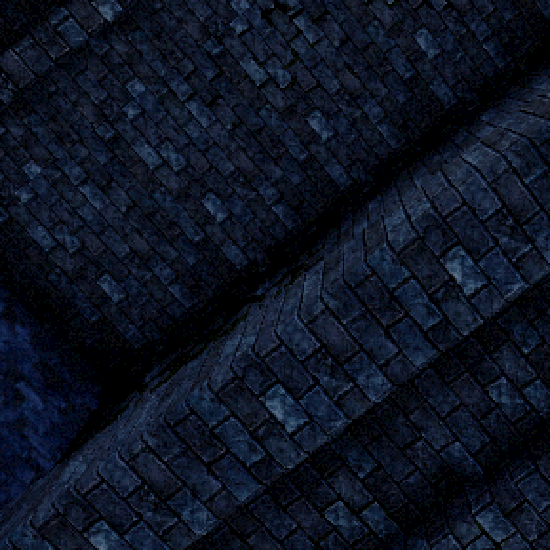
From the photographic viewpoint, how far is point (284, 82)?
22.2 feet

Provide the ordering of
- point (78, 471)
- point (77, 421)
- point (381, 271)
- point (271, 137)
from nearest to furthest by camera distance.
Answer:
point (381, 271), point (78, 471), point (271, 137), point (77, 421)

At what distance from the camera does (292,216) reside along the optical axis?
7286mm

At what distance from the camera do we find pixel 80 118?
7187mm

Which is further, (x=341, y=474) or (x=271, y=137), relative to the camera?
(x=271, y=137)

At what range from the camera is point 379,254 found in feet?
12.8

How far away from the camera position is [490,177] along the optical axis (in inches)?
144

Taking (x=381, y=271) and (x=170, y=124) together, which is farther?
(x=170, y=124)

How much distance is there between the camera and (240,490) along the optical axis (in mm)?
4581

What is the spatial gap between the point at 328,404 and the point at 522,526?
1.65 m

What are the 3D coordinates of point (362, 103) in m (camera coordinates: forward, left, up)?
(6.73, -0.99, 1.96)

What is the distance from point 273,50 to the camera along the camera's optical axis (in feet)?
21.8

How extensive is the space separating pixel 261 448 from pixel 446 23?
4.74 m

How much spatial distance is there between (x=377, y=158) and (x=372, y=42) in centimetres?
135

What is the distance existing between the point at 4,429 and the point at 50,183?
255 centimetres

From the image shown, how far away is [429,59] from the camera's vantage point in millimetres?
6453

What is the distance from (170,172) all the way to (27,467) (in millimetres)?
3107

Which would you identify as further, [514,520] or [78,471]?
[78,471]

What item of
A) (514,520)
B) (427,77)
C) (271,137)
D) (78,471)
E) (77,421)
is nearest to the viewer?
(514,520)

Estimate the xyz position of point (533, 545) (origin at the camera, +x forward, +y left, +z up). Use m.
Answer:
(4.51, -1.85, -1.87)

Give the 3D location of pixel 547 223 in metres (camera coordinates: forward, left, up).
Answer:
(3.71, -1.75, 0.32)

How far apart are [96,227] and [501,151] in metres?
5.21

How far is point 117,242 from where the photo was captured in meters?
7.64
